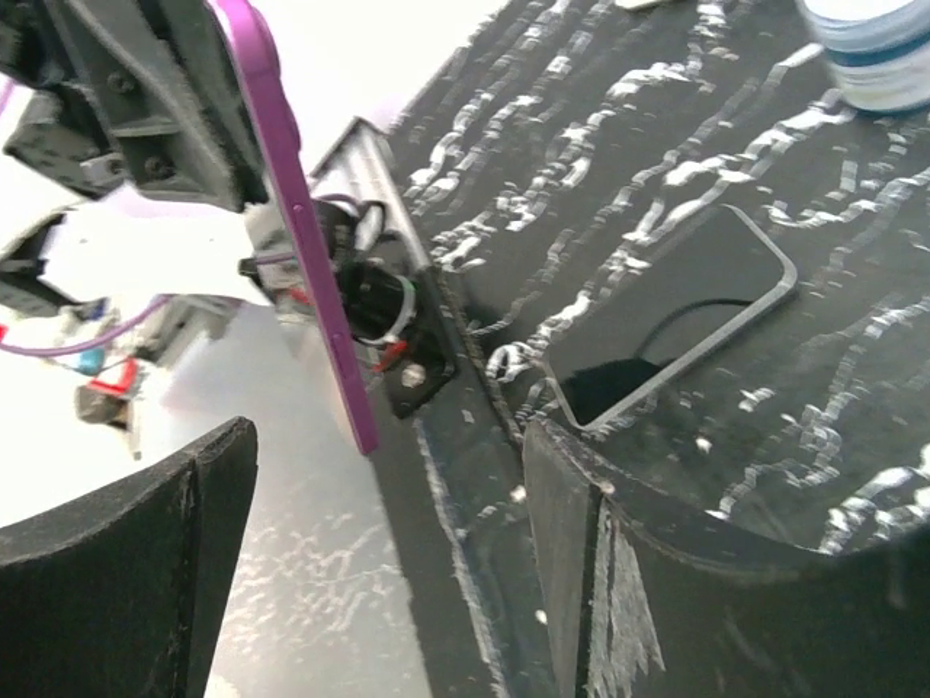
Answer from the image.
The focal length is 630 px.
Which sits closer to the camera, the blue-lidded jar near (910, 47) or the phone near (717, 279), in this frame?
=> the blue-lidded jar
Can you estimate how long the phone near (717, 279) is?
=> 148 millimeters
